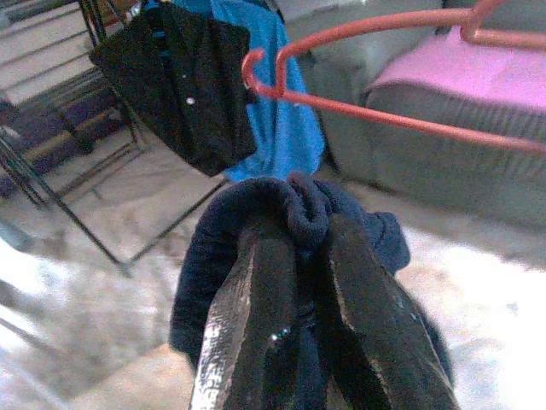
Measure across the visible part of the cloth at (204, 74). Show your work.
Actual size ≈ 31.7 cm
Edge pixels: (146, 124), (248, 37)
Apparent size = √((248 − 146)² + (124 − 37)²) = 134 px
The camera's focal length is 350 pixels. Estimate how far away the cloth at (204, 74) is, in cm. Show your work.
Distance from the camera = focal length × actual size / apparent size = 350 × 31.7 / 134 = 82.8 cm
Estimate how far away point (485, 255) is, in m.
0.99
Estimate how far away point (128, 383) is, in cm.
91.0
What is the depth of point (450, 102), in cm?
81.4
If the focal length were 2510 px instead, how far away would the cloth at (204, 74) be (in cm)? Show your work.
Distance from the camera = focal length × actual size / apparent size = 2510 × 31.7 / 134 = 593.8 cm
